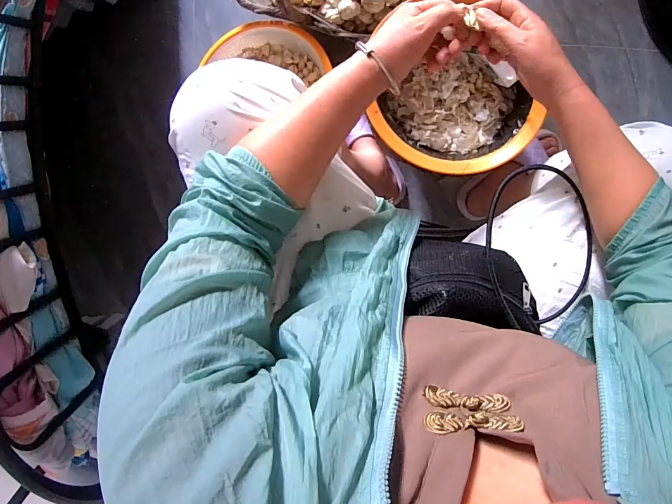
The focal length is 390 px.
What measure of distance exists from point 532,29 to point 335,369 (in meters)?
0.347

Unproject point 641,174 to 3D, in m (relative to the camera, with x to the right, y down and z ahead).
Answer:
(0.287, -0.072, 0.282)

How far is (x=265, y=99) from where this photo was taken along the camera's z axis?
1.266ft

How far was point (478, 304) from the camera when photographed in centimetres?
33.8

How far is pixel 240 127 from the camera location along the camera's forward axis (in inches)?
14.64

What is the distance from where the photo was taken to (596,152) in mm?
297

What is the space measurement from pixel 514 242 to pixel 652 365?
0.252 m

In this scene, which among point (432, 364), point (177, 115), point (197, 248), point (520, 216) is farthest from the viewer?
point (520, 216)

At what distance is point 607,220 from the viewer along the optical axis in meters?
0.312

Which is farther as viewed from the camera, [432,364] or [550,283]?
[550,283]

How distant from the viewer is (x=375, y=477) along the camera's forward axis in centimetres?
15.5

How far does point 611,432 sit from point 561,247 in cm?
26.0

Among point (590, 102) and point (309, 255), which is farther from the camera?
point (309, 255)

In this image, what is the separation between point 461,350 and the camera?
26.2 cm

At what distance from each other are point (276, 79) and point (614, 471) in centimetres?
46.2

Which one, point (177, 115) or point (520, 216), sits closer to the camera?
point (177, 115)

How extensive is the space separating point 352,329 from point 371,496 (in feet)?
0.352

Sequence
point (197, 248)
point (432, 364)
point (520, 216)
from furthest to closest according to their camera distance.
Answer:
point (520, 216), point (197, 248), point (432, 364)

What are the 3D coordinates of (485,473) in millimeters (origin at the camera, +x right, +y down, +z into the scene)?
(79, 131, 188)

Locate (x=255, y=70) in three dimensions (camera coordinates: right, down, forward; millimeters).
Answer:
(-98, -194, 392)

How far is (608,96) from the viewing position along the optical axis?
66.3 cm

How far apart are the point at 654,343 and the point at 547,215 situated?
0.216m

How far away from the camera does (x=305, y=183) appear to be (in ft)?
1.205
